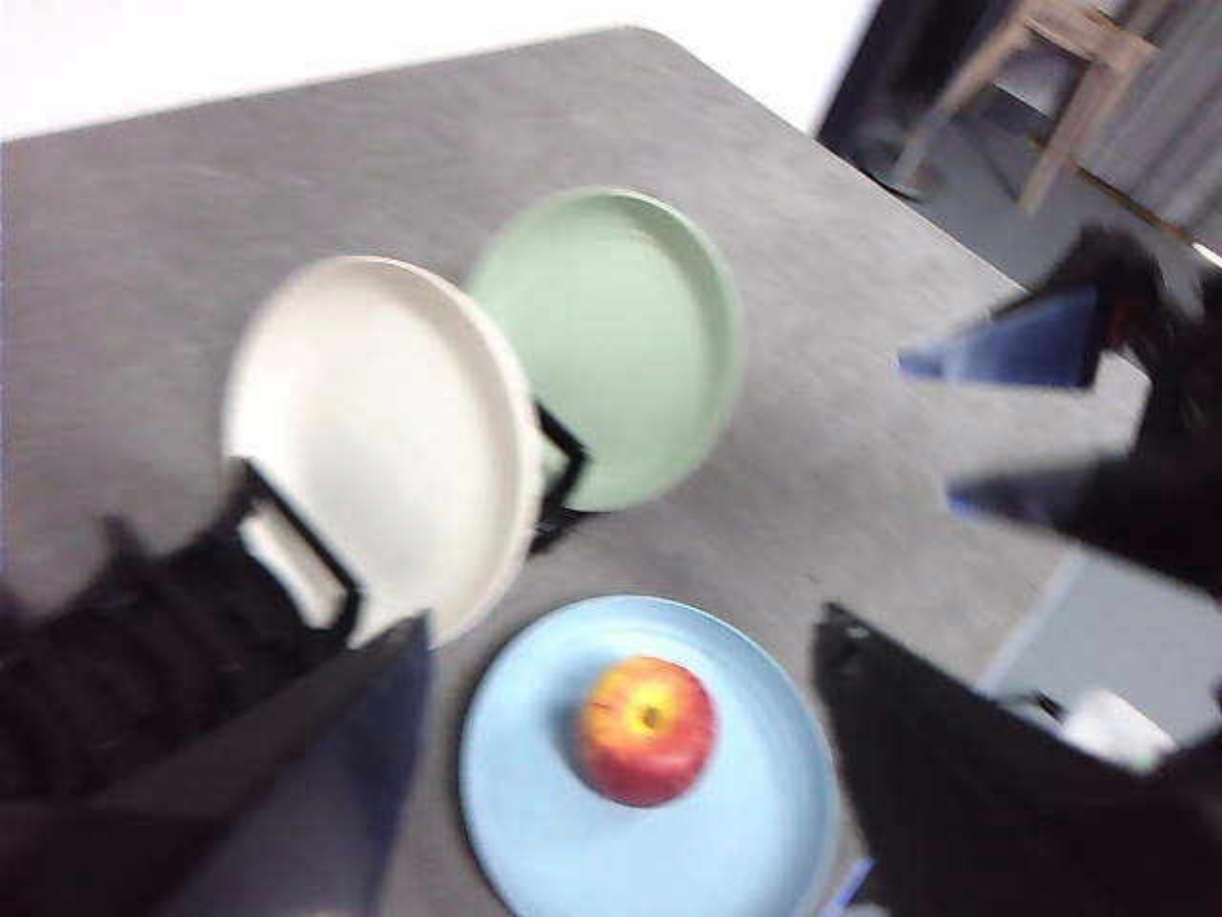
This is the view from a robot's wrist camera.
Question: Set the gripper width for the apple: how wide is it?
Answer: Width-wise, the apple comes in at 7cm.

